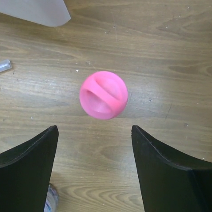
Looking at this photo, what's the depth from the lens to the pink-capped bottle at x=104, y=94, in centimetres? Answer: Close to 13.6 centimetres.
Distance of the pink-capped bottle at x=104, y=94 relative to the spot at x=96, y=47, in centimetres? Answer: Straight line: 15.7 centimetres.
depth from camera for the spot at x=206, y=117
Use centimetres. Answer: 27.0 centimetres, roughly.
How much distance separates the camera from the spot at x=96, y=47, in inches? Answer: I'd say 10.6 inches.
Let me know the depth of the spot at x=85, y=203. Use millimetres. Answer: 272 millimetres.
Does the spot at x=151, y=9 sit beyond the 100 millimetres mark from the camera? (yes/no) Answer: yes
